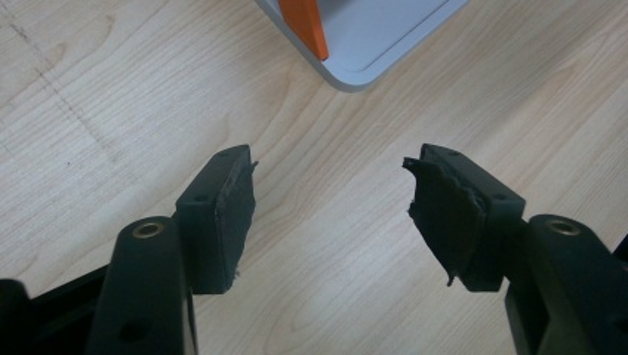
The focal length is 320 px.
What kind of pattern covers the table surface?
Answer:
Woodgrain
If I'm looking through this camera, how far away is the spot at pixel (52, 64)? Measure in centimeters. Use a full sentence.
Answer:
The distance between the lens and the spot at pixel (52, 64) is 19.6cm.
please estimate depth for the orange post at pixel (305, 25)
Measure in centimeters. Use a full sentence.
Answer:
Looking through the camera, the orange post at pixel (305, 25) is about 19.7cm away.
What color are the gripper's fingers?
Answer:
Black
How far are the spot at pixel (141, 83) and the spot at pixel (381, 36) from each other? Measure in centimeters. Use a full sentence.
Answer:
As the crow flies, the spot at pixel (141, 83) to the spot at pixel (381, 36) is 16.5cm.
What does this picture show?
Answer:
Two gripper fingers with ragged inner edges are held open above a tabletop, with part of a shallow tray holding an orange object at the top.
The orange post at pixel (305, 25) from the spot at pixel (465, 88), distance? Measure in centimeters. Use a full sentence.
Answer:
The direct distance between the orange post at pixel (305, 25) and the spot at pixel (465, 88) works out to 13.0cm.
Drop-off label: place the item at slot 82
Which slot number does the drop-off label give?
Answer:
Slot 82
